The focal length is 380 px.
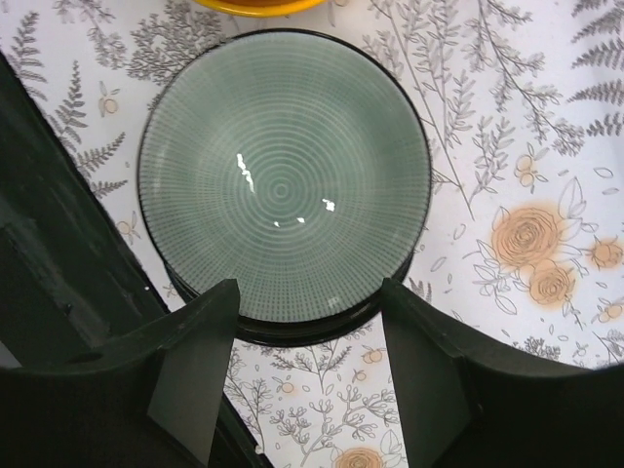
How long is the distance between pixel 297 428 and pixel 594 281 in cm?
23.6

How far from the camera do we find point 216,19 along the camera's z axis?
20.1cm

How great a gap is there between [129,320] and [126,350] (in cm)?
20.8

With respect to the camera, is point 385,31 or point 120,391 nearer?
point 120,391

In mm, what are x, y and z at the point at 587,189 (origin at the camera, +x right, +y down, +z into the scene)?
(168, -30, 231)

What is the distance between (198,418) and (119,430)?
0.139 ft

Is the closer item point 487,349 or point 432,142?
point 487,349

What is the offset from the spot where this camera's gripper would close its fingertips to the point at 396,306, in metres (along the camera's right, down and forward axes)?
(0.028, 0.003, -0.027)

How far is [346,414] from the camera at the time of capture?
29.1 cm

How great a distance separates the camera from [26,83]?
21.1cm

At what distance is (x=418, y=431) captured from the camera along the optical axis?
3.83 inches

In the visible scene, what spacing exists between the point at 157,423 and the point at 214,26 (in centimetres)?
19.7

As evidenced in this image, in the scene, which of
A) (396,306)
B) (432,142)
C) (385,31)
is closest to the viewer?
(396,306)

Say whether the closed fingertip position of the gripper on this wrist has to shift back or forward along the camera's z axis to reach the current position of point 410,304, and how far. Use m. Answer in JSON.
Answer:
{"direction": "back", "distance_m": 0.038}

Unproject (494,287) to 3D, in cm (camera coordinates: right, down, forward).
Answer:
(12.1, 3.3, 25.4)

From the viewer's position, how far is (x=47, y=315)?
0.859 ft

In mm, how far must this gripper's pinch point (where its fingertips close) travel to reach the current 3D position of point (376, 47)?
139

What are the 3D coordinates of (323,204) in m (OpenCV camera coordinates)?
(0.005, -0.016, 0.181)

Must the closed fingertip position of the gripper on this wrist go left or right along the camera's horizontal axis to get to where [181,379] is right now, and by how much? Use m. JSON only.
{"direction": "left", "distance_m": 0.029}

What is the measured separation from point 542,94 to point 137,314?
11.29 inches

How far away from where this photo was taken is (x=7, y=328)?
26.5 centimetres

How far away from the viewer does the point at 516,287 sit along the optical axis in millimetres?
254

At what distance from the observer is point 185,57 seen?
207mm

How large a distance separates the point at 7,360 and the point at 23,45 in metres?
0.215

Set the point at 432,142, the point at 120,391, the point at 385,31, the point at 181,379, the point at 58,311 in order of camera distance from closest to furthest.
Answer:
the point at 120,391, the point at 181,379, the point at 385,31, the point at 432,142, the point at 58,311

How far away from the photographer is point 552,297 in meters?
0.256
